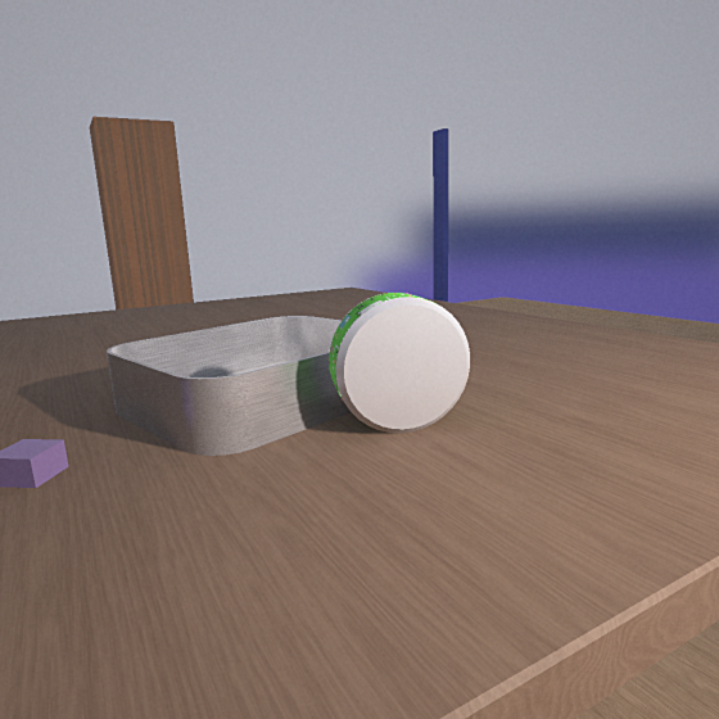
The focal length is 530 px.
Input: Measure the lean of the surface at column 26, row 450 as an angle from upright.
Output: approximately 90°
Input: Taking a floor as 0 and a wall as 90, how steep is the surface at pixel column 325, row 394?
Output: approximately 90°
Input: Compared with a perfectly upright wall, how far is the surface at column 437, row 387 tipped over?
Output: approximately 0°
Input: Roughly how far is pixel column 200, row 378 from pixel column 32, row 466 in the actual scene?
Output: approximately 3.7 inches
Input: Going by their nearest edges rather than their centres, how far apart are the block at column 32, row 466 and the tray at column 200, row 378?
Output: approximately 2.1 inches
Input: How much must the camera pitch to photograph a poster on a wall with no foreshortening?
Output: approximately 14°
